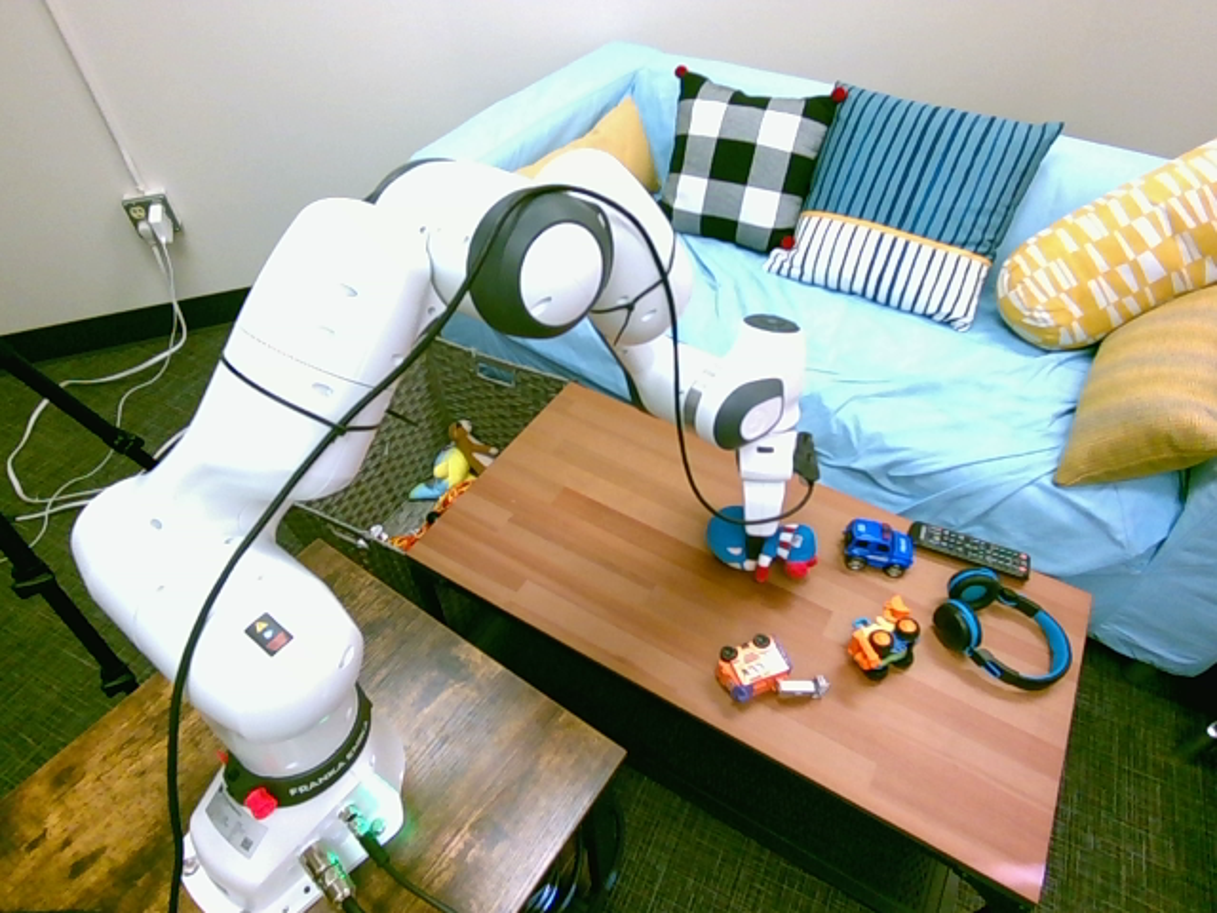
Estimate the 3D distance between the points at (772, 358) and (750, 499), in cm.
18.1
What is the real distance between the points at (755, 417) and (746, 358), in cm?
6.9
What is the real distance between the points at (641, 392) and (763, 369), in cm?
14.5
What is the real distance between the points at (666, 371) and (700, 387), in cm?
5.1
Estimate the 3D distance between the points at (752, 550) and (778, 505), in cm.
15.1
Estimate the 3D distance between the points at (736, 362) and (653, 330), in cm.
22.8
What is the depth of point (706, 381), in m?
0.848
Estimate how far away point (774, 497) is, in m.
0.925
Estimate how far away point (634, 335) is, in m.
0.654
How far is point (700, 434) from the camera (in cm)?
86.8
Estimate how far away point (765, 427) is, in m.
0.859
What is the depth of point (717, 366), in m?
0.860
